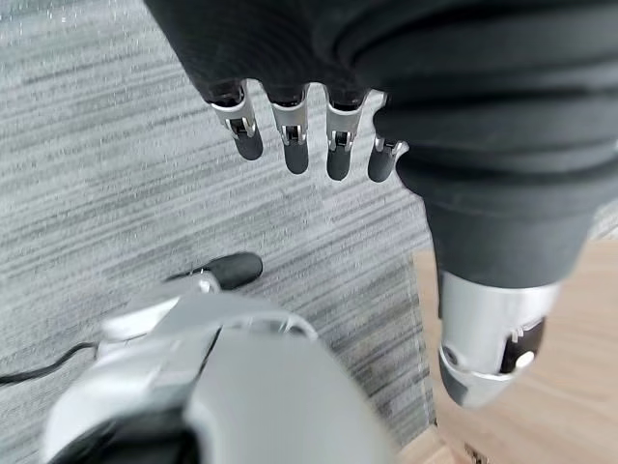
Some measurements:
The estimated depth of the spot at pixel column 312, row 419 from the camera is 0.124 m.
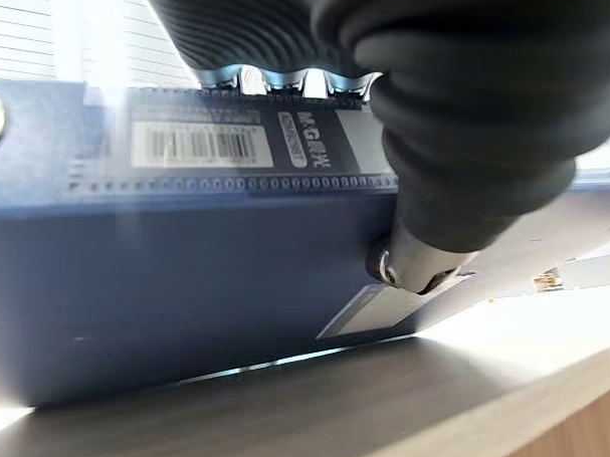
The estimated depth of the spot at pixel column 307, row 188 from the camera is 0.083 m.
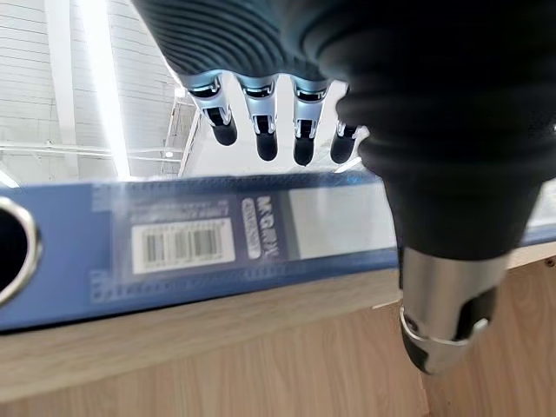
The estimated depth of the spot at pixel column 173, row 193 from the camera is 0.074 m.
